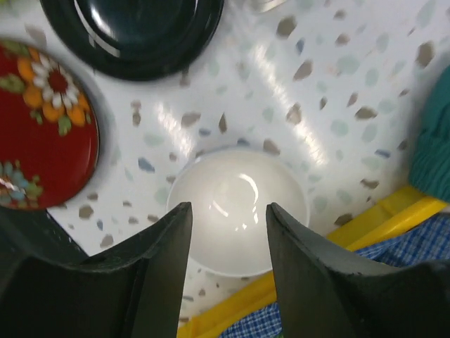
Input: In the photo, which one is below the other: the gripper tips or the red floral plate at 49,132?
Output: In the photo, the gripper tips are below the red floral plate at 49,132.
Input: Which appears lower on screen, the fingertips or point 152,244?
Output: In the 2D image, point 152,244 appears lower than the fingertips.
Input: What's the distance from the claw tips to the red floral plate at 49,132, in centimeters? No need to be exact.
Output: I estimate 22 cm.
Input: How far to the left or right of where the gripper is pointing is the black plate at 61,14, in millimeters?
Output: It comes to 137 mm left.
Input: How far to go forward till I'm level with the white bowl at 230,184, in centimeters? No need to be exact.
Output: About 9 cm.
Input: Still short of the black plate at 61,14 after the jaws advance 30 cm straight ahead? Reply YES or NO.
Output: NO
